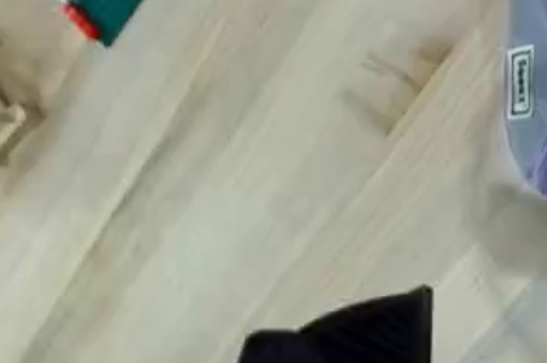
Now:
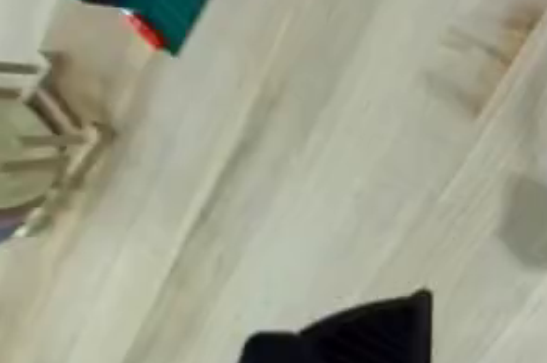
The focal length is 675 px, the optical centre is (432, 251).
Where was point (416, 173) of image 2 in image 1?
[329, 180]
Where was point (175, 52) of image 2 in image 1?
[108, 44]
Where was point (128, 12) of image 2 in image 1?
[64, 0]
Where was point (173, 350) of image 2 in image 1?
[86, 329]
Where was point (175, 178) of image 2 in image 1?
[100, 164]
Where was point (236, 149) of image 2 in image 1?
[161, 141]
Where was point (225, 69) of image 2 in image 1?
[156, 65]
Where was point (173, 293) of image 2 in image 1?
[90, 273]
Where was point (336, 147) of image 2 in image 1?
[257, 149]
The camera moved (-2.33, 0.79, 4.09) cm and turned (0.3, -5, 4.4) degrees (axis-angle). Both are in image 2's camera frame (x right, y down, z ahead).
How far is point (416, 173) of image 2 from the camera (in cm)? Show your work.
Match in image 1: (329, 180)
Lens distortion: small
Without the rotation = (329, 180) rotated by (-0.3, 5, -4.4) degrees = (384, 190)
Disparity in x = 384 - 416 = -32 px
Pixels from centre = 384 - 432 = -48 px
Depth = (focal length * move right - pixels from centre * move ahead) / disparity = (675 * (-2.33) - (-48) * 4.09) / (-32) = (-1572.75 - (-196.32)) / (-32) = -1376.43 / (-32) = 43.0 cm
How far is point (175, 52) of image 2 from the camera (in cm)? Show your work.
Match in image 1: (108, 44)
Lens distortion: small
Without the rotation = (108, 44) rotated by (-0.3, 5, -4.4) degrees = (164, 78)
Disparity in y = 78 - 52 = 26 px
Pixels from centre = 78 - 251 = -173 px
Depth = (focal length * move down - pixels from centre * move ahead) / disparity = (675 * 0.79 - (-173) * 4.09) / 26 = (533.25 - (-707.57)) / 26 = 1240.82 / 26 = 47.7 cm
